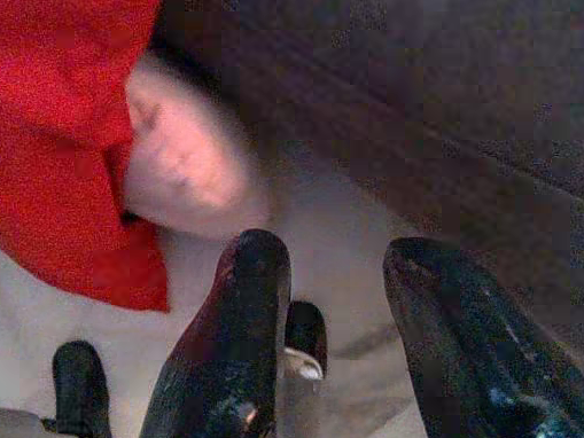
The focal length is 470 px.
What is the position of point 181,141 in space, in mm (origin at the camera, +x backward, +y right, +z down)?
(-324, -78, -54)

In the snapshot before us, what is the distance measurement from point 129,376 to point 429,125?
0.560 meters

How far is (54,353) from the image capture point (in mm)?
634

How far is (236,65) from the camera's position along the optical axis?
1.026ft

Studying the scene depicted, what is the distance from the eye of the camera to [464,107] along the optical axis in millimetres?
232

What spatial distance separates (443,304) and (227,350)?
0.034 metres

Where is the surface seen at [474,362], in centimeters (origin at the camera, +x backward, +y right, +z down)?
(-6.3, 2.5, 1.9)

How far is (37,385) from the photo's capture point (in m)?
0.631

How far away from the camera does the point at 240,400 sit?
0.057m

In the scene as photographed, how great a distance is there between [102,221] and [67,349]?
35.2cm

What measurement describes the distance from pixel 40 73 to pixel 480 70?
0.201m

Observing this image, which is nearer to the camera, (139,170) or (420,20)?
(420,20)

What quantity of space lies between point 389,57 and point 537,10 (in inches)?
2.58

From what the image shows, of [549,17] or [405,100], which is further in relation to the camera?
[405,100]

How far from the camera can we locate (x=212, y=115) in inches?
14.41

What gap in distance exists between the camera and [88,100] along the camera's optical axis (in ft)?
0.739

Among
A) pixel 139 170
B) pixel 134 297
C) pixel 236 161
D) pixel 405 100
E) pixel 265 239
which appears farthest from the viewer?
pixel 134 297

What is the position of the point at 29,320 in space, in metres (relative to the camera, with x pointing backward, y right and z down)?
(-0.637, -0.370, 0.143)

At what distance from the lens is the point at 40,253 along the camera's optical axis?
0.364m

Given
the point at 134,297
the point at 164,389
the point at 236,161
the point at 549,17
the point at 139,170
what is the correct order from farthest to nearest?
the point at 134,297, the point at 236,161, the point at 139,170, the point at 549,17, the point at 164,389

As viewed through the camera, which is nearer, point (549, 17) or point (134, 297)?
point (549, 17)

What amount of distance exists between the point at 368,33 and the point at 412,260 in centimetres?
17.8

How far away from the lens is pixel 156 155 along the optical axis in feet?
1.043
